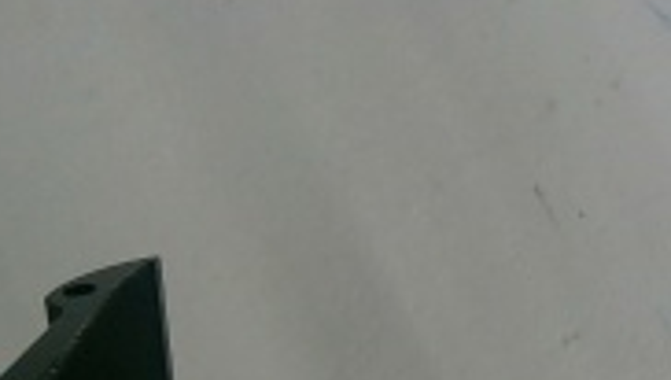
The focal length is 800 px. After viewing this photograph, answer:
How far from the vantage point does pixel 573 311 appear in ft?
0.757

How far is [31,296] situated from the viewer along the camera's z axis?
0.748 ft

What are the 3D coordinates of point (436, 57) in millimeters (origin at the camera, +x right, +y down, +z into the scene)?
(31, -40, 246)

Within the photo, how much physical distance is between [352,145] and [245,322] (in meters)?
0.060

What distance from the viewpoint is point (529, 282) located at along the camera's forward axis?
23.2 centimetres

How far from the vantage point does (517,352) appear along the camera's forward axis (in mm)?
228

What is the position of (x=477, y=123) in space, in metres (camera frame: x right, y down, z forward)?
(0.043, -0.020, 0.242)

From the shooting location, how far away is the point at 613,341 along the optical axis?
22.9 centimetres

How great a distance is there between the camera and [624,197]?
238 millimetres

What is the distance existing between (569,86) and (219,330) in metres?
0.128

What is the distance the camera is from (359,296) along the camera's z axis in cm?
23.0

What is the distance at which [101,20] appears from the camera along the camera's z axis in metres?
0.245

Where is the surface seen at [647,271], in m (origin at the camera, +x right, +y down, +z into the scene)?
(0.094, 0.024, 0.234)

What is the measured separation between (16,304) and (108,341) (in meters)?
0.153

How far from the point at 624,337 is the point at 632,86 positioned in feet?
0.255

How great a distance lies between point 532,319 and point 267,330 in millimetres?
77

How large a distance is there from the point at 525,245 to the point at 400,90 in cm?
6.0

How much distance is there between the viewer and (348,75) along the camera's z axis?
0.799 ft
